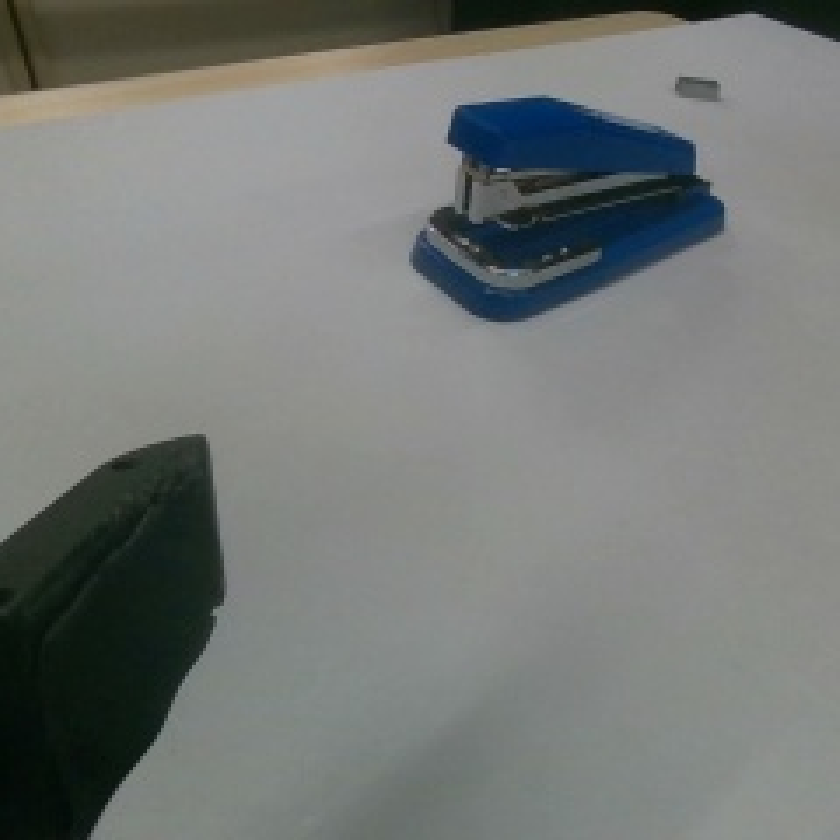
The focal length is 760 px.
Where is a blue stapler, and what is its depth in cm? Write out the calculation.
Pixel: (586, 201)
Edges: (548, 306), (603, 115)
Size in the image = sqrt((603 - 548)^2 + (306 - 115)^2) = 199 px
Real size ≈ 6.8 cm
Distance from the camera = focal length * real size / size in the image = 760 * 6.8 / 199 = 26.0 cm
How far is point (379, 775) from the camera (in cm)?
14.5
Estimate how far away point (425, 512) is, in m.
0.195
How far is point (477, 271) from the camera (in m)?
0.256
